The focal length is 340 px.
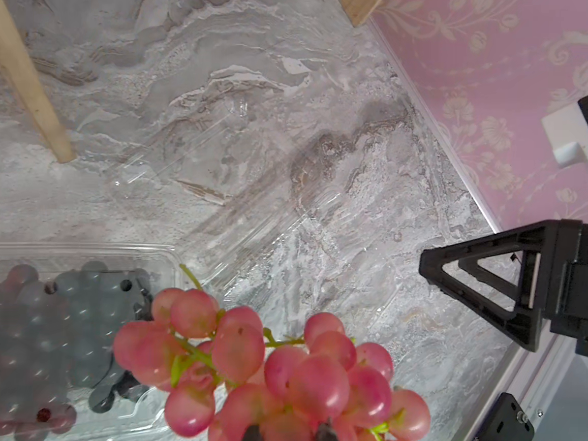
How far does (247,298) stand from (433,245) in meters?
0.264

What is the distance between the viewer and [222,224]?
13.84 inches

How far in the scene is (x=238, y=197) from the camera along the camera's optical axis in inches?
14.33

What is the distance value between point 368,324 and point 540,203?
337 mm

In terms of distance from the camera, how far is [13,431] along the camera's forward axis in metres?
0.204

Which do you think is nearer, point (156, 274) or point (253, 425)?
point (253, 425)

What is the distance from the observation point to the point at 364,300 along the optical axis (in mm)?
399

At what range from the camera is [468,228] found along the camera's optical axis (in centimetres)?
48.9

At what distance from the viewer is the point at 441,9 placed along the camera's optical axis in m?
0.486

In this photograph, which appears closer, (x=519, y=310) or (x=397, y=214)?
(x=519, y=310)

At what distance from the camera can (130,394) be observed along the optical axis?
26.0cm

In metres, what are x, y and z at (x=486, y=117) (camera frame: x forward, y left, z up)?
(0.514, -0.281, 0.138)

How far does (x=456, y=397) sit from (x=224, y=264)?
1.093ft

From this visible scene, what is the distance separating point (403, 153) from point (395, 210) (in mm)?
77

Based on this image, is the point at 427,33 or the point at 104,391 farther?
the point at 427,33

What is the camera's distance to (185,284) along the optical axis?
1.067 ft

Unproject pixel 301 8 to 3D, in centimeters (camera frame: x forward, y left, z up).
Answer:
(44.8, -0.9, 24.6)

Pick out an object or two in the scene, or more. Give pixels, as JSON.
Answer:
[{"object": "closed clear container", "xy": [17, 347]}]
